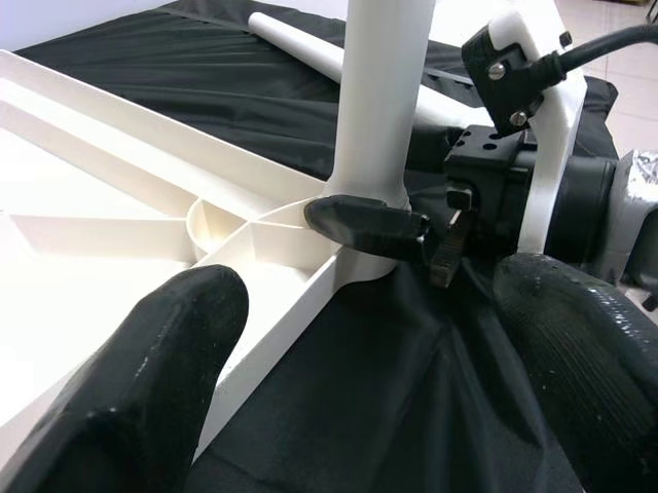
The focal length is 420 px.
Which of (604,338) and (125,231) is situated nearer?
(604,338)

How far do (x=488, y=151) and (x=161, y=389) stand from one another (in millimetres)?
163

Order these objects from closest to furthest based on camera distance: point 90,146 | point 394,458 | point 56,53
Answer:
point 394,458, point 90,146, point 56,53

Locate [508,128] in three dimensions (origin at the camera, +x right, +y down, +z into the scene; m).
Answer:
(0.066, -0.045, 0.161)

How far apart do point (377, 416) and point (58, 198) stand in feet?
0.77

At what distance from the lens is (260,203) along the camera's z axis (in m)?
0.26

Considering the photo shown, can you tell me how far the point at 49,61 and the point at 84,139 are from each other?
202 millimetres

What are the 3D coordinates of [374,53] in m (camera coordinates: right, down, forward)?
(0.015, -0.080, 0.174)

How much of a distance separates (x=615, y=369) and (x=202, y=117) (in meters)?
0.34

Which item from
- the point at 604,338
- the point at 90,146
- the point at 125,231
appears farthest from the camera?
the point at 90,146

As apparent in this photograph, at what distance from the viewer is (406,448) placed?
0.520ft

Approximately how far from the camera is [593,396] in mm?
64

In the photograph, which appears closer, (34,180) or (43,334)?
(43,334)

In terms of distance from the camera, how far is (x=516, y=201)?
0.18 m

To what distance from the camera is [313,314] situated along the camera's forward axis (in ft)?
0.65

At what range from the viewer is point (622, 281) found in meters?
0.16

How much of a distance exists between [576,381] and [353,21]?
16.1cm

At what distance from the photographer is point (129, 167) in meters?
0.26

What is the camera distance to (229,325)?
8.7 cm

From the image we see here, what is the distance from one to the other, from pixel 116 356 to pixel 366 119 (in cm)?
15.7

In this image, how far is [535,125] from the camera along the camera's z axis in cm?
15.2

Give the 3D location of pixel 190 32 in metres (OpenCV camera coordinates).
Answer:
(-0.176, -0.255, 0.493)
